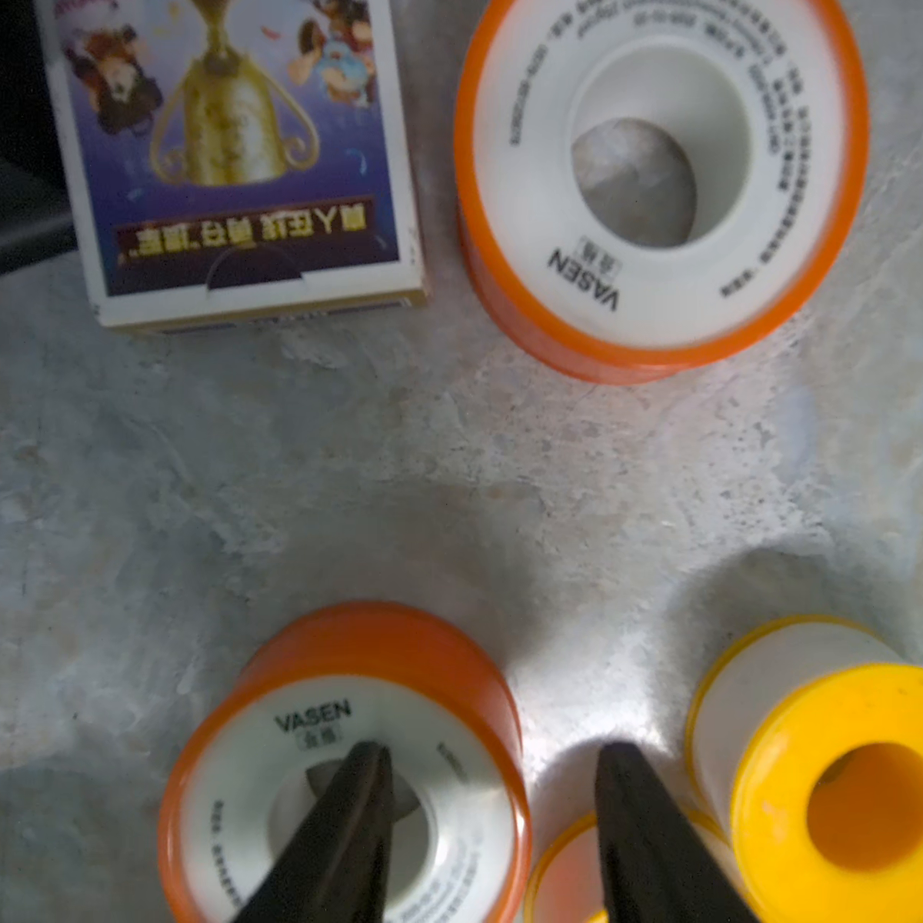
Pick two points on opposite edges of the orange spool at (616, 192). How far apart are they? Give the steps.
Real size ≈ 6.9 cm
Endpoints: (458, 192), (860, 192)
Size in pixels = 860 − 458 = 402 px
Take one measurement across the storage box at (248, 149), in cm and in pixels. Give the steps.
Real size ≈ 6.2 cm
Endpoints: (65, 168), (404, 133)
Size in pixels = √((404 − 65)² + (168 − 133)²) = 341 px
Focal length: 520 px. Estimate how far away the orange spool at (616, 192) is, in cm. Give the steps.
Distance from the camera = focal length × real size ÷ size in pixels = 520 × 6.9 ÷ 402 = 8.9 cm
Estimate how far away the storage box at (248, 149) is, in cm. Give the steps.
Distance from the camera = focal length × real size ÷ size in pixels = 520 × 6.2 ÷ 341 = 9.5 cm
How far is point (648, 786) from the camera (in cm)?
8.0
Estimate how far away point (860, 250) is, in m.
0.117
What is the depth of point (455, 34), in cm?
10.8
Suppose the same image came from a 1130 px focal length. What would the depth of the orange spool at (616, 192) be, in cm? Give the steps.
Distance from the camera = focal length × real size ÷ size in pixels = 1130 × 6.9 ÷ 402 = 19.4 cm
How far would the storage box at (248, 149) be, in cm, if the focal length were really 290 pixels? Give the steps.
Distance from the camera = focal length × real size ÷ size in pixels = 290 × 6.2 ÷ 341 = 5.3 cm
